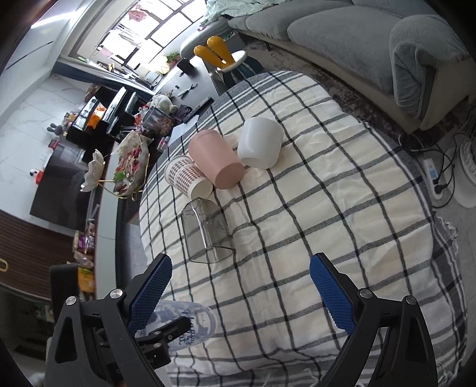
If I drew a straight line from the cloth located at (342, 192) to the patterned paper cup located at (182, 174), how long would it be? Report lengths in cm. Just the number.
27.5

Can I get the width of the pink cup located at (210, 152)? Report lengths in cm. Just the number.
6.5

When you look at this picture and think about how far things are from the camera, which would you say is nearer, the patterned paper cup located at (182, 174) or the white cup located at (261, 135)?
white cup

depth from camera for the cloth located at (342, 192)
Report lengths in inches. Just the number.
8.6

